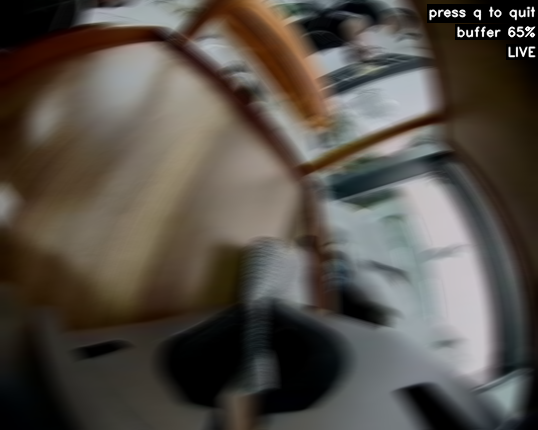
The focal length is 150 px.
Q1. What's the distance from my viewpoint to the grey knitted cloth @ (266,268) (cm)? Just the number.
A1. 10.2

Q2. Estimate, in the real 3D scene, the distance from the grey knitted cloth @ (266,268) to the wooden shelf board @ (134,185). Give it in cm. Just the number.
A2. 9.5

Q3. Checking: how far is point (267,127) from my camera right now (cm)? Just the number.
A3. 15.9

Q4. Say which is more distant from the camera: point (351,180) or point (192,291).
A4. point (351,180)

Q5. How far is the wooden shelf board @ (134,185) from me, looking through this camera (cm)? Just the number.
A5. 5.6

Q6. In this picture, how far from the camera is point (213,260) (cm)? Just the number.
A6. 8.5

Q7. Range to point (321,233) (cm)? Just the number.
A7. 18.4

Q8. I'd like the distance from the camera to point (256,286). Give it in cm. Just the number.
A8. 9.8

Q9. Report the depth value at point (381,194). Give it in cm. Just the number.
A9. 70.5

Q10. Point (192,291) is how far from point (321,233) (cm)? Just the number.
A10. 16.0

